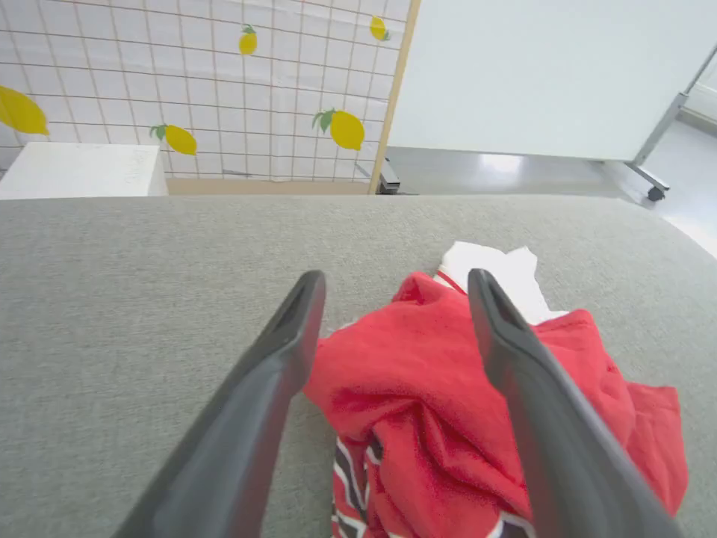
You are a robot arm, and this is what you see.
- distance from camera to the red cloth @ 414,388? In mm, please. Just the number.
= 124
- Please compute the straight-line distance between the point at 222,110 and the red cloth @ 414,388. In mm, please. Just the number.
= 734
- Who is nearer to the camera, the point at 635,51 or the point at 621,125?
= point at 635,51
- I'm trying to tell which is farther from the camera, the point at 488,347 or the point at 222,110.
= point at 222,110
- how far between the point at 488,347 and the point at 585,76
In mm, please. Just the number.
= 1335
